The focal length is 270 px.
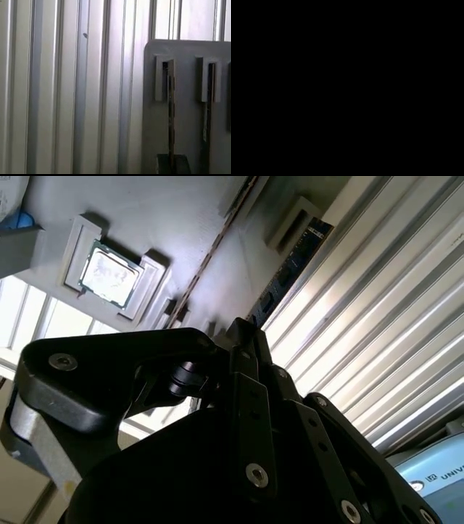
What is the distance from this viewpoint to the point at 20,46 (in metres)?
0.244

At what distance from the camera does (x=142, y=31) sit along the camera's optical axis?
0.768 feet

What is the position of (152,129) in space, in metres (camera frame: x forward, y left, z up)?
(0.233, -0.032, -0.037)

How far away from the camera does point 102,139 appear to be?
0.243 m

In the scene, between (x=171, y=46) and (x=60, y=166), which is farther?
(x=60, y=166)

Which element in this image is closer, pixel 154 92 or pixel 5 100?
pixel 154 92

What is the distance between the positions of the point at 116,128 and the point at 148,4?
111 mm

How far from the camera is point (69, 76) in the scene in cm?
24.2

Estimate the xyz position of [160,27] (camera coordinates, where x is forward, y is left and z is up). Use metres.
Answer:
(0.232, -0.039, 0.051)

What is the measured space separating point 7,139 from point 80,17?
0.123m

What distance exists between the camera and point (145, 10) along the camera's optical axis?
23.3cm

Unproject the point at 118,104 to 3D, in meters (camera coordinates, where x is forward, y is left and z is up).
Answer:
(0.239, -0.004, -0.015)

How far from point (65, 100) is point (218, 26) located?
148mm

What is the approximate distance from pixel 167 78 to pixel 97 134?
0.260 ft

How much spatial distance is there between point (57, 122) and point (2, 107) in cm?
4.8

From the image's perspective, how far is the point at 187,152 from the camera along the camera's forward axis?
0.229 meters

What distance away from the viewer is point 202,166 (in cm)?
22.7

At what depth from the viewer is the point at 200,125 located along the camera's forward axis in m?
0.227

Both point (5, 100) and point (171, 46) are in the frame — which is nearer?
point (171, 46)

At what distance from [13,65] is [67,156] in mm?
91

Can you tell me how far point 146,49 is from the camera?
0.230 meters
